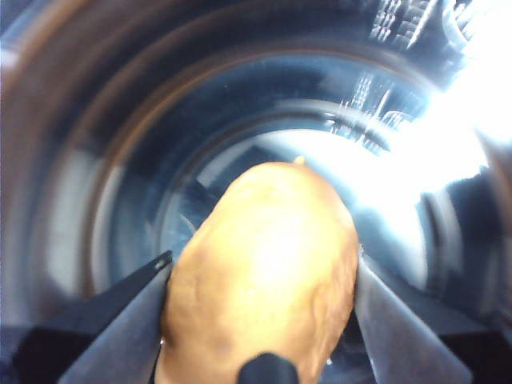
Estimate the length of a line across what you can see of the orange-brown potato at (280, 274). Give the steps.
Physical size: about 5.7 cm
Endpoints: (174, 265), (355, 282)
Size in pixels = sqrt((355 - 174)^2 + (282 - 265)^2) = 182 px
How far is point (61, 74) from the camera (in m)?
0.128
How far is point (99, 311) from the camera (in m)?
0.087
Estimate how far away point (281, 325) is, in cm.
8.9
